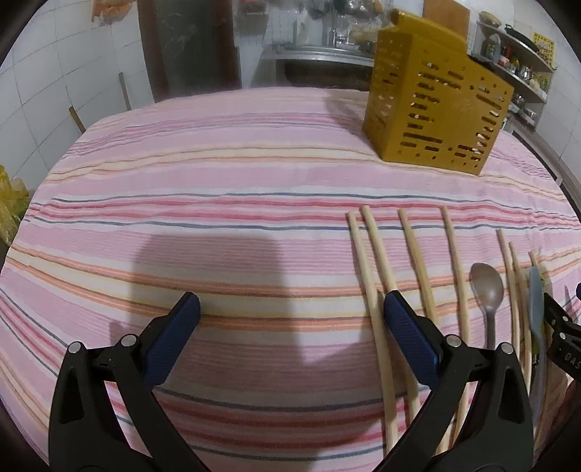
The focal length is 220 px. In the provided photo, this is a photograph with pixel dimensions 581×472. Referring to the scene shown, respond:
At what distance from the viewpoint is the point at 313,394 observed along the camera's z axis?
8.4cm

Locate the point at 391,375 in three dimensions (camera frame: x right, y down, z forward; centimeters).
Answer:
(5.1, 7.3, 8.8)

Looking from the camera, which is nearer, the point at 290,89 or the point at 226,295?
the point at 226,295

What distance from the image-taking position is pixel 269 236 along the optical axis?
13.9cm

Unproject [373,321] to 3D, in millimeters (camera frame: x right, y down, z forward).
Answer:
(44, 48, 107)

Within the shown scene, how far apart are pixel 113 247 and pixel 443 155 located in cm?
31.4

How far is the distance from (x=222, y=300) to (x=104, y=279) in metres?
0.09

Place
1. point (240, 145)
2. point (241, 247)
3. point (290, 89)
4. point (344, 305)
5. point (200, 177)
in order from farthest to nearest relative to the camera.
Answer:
point (290, 89)
point (240, 145)
point (200, 177)
point (241, 247)
point (344, 305)

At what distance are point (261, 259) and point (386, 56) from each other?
0.699 feet

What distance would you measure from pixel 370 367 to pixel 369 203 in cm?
11.3

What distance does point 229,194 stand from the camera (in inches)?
6.30

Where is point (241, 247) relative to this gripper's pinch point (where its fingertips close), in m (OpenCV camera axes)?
(-0.030, -0.025, 0.003)

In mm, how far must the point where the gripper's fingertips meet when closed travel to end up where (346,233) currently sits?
51

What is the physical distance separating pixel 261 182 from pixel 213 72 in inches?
57.85

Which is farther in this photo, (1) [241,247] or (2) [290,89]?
(2) [290,89]

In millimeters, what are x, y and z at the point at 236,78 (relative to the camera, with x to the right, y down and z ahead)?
(-349, -994, 1186)

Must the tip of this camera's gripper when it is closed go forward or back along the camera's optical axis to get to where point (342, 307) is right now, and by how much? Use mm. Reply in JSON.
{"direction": "back", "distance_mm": 18}

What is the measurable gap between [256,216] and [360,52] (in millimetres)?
1332

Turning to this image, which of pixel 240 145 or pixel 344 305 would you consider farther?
pixel 240 145

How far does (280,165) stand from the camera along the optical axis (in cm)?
18.3

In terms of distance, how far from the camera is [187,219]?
14.5 centimetres

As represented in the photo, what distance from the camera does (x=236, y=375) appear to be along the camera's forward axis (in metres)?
0.09

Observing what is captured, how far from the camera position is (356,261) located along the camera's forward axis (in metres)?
0.13

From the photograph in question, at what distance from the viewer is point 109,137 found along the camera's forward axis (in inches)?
9.30

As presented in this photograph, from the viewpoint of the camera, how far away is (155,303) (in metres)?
0.11

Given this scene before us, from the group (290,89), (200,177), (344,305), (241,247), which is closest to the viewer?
(344,305)

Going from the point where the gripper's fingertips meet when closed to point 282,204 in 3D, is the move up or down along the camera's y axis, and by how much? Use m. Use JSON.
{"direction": "up", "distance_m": 0.053}
